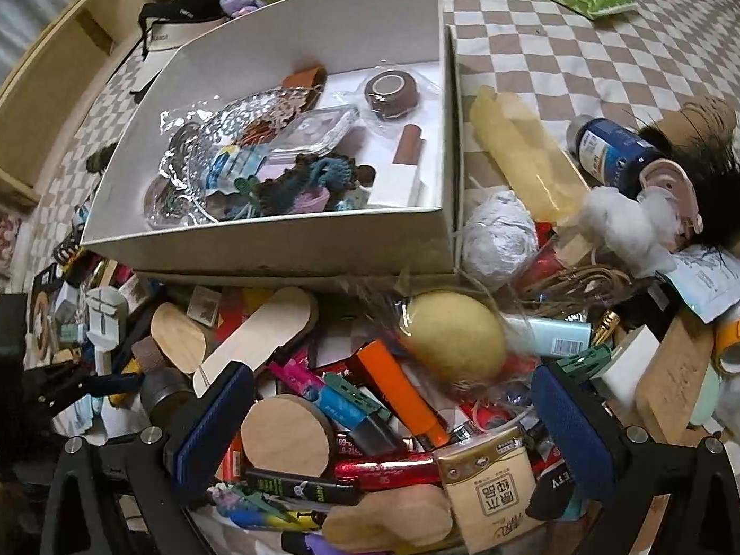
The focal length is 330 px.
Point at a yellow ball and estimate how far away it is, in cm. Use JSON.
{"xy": [451, 332], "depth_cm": 13.7}
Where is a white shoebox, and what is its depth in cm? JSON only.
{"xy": [360, 24], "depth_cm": 24.0}
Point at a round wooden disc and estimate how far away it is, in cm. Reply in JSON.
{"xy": [287, 435], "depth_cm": 17.6}
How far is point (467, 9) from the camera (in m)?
0.31
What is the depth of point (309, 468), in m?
0.17
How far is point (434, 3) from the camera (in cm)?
21.3
